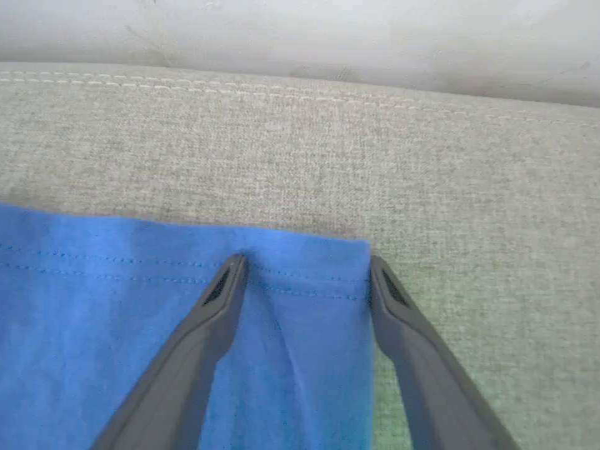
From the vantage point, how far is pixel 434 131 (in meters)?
0.142

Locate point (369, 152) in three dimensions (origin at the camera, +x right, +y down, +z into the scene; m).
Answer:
(0.032, -0.033, 0.142)

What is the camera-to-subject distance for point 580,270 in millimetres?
119

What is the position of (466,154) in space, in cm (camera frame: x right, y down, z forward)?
(7.6, -3.2, 14.0)

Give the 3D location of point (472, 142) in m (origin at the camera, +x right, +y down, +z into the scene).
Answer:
(0.079, -0.038, 0.141)

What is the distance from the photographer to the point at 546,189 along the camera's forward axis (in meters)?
0.133

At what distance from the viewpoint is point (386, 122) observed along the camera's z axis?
143mm

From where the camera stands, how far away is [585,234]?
125mm

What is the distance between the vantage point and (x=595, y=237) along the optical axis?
0.124 m

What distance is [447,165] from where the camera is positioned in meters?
0.140

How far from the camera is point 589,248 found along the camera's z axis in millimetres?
123

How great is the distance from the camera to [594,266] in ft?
0.393
